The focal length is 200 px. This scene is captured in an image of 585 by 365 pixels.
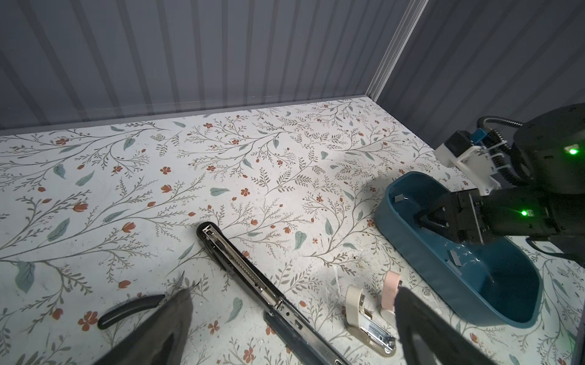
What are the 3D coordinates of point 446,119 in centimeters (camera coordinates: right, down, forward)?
(49.3, -18.8, 65.8)

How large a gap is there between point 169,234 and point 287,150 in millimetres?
278

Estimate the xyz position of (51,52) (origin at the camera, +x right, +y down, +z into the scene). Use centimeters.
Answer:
(-39.0, -19.6, 33.1)

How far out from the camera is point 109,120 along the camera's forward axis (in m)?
0.421

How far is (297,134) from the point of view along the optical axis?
1.710 feet

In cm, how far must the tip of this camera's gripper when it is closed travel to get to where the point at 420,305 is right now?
5.3

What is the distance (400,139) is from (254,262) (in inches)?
22.02

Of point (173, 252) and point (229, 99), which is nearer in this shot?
point (173, 252)

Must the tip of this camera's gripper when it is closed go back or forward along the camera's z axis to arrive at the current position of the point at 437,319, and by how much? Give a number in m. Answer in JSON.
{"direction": "back", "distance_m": 0.022}

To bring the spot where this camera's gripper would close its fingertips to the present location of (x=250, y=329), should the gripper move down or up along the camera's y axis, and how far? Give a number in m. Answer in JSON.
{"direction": "down", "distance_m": 0.115}

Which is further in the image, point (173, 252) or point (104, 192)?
point (104, 192)

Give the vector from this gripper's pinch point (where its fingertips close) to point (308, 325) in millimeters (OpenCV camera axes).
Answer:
(18, 104, 144)

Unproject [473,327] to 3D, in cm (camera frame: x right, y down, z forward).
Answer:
(27.7, 20.7, 31.3)

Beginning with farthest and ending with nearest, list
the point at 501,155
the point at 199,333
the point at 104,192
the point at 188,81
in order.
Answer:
the point at 188,81 > the point at 104,192 > the point at 501,155 > the point at 199,333

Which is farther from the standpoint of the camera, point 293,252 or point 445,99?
point 445,99

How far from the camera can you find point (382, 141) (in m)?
0.600

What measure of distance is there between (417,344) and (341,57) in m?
0.716

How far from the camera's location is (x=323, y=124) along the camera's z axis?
1.910ft

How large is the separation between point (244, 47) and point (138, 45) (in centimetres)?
20.7

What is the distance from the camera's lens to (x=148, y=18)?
0.363 meters

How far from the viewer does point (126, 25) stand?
0.354 m

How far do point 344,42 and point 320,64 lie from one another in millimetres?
89

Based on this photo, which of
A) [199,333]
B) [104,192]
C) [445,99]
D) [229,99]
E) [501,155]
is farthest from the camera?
[445,99]

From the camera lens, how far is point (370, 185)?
0.463 m

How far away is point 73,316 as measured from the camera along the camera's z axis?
0.218 m

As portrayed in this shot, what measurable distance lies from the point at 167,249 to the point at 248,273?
0.119 m

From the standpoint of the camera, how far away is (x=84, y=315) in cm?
22.1
